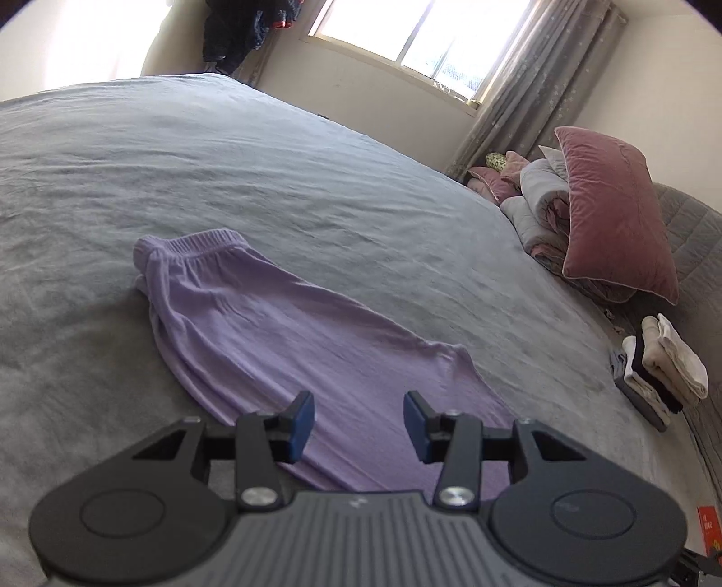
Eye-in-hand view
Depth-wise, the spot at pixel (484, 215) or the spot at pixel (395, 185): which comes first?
the spot at pixel (395, 185)

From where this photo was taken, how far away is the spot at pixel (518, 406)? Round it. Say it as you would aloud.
thirty-two centimetres

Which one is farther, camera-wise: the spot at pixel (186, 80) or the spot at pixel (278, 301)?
the spot at pixel (186, 80)

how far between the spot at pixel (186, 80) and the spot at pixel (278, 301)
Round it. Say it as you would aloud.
one hundred twenty-six centimetres

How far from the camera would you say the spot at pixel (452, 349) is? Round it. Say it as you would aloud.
thirty-one centimetres

